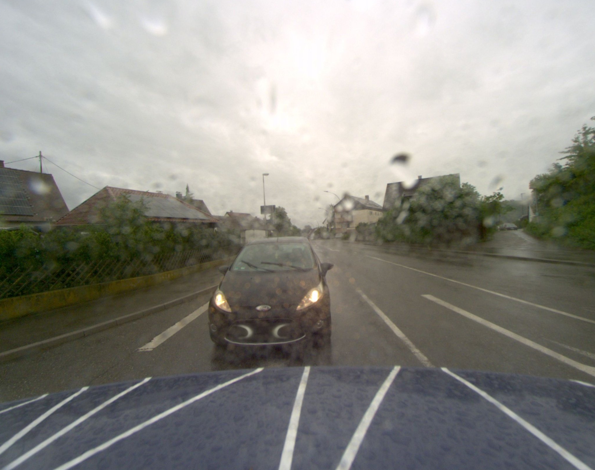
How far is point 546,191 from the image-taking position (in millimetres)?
24103

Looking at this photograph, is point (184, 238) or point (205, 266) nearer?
point (184, 238)

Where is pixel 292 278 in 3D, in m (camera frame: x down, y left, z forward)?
(0.67, 0.07, 4.11)

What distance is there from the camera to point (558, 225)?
15967mm

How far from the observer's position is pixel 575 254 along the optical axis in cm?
1279

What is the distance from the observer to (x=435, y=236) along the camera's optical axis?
21375 millimetres

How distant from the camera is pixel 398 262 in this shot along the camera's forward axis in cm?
1337

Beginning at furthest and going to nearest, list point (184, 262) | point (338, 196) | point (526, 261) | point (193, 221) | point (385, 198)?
1. point (338, 196)
2. point (385, 198)
3. point (193, 221)
4. point (526, 261)
5. point (184, 262)

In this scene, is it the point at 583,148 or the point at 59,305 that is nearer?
the point at 59,305

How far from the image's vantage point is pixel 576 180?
19.6m

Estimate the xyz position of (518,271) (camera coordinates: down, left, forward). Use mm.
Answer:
(1322, -7893, 9176)

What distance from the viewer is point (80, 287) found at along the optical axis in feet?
21.8

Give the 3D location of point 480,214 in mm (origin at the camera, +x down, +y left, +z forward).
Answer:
(-1635, -15051, 21163)

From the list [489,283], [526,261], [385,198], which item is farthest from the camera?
[385,198]

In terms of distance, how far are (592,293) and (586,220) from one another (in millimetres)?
12305

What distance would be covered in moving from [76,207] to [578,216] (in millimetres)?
31084

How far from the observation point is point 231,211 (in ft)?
243

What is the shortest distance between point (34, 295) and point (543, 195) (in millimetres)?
34228

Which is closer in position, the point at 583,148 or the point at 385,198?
the point at 583,148

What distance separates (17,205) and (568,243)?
38.0 meters

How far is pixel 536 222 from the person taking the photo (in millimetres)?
21757

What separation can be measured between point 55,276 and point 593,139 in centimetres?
2665

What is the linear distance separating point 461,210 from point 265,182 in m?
18.5
